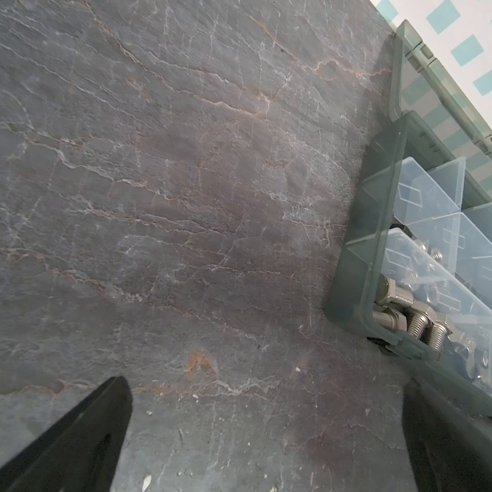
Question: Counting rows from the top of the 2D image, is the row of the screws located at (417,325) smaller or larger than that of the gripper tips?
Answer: smaller

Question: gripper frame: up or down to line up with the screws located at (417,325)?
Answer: down

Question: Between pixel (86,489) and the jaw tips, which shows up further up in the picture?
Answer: the jaw tips

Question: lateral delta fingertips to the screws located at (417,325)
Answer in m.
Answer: right by 0.142m

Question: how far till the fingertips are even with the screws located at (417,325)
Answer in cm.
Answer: ~12.5cm

